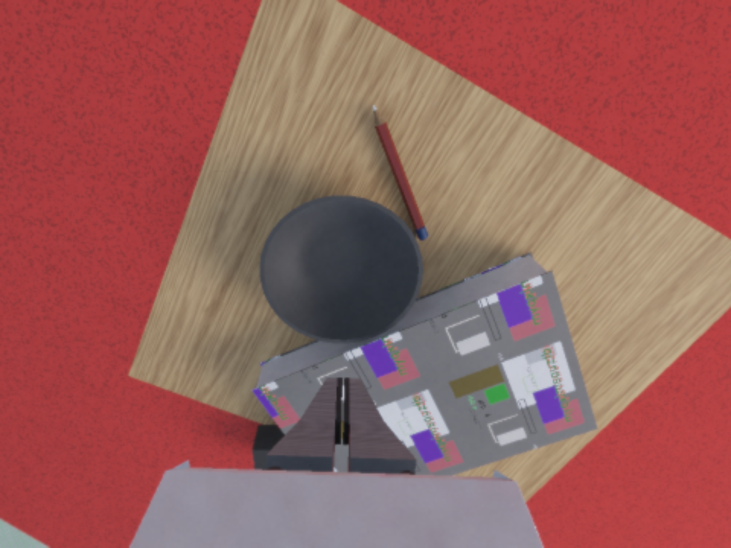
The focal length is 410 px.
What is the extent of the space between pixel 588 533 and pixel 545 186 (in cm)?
39.6

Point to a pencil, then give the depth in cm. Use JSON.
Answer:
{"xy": [399, 175], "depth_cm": 26.6}

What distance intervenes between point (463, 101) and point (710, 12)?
0.144 metres

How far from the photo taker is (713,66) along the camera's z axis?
0.257 m

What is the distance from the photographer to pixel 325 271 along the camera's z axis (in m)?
0.296

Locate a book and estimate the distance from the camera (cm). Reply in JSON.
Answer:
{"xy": [454, 373], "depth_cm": 30.6}

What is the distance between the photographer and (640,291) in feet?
1.059

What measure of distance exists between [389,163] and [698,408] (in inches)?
14.09

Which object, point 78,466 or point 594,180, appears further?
point 78,466

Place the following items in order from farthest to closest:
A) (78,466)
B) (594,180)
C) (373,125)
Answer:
1. (78,466)
2. (594,180)
3. (373,125)

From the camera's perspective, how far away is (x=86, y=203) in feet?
0.882

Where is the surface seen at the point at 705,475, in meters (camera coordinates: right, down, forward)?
(0.332, 0.198, 0.419)

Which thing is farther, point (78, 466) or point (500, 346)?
point (78, 466)

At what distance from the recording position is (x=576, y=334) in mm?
337

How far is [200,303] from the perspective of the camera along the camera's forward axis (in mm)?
306

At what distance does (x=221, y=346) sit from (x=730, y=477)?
19.89 inches

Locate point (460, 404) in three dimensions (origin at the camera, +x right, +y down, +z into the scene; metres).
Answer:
(0.072, 0.100, 0.319)

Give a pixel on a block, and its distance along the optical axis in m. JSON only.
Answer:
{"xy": [265, 443], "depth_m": 0.343}

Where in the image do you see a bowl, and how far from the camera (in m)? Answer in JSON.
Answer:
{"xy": [341, 268], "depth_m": 0.296}

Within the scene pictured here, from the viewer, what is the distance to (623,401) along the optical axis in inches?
14.59

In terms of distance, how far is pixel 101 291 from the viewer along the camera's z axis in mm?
298
